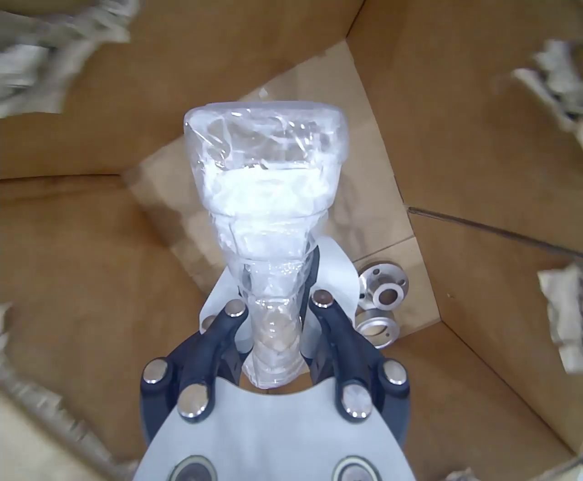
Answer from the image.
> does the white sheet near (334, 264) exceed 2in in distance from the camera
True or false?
true
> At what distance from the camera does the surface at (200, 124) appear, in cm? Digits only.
7
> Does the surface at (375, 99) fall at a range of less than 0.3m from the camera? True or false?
true
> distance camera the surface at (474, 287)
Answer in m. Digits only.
0.16
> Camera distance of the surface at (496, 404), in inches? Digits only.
6
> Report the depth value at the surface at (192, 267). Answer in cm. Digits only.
23
